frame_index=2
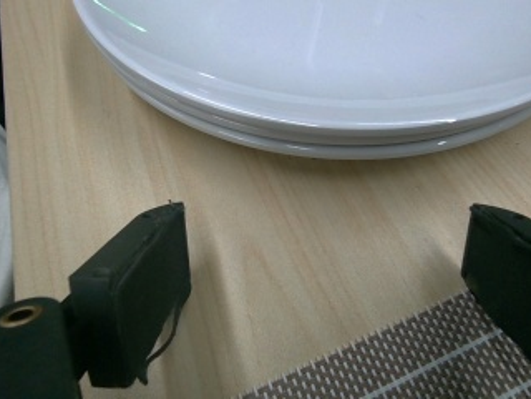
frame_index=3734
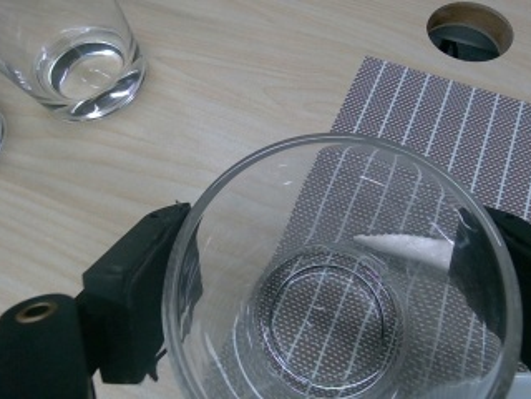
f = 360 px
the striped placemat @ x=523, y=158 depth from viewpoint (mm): 170
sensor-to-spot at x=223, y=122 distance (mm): 202
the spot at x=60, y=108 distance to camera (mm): 209
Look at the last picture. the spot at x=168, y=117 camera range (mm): 208
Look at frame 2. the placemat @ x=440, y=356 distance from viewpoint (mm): 88
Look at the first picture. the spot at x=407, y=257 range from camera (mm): 101
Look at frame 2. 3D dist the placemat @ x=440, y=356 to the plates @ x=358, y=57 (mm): 107
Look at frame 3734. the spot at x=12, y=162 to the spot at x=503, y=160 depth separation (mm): 38
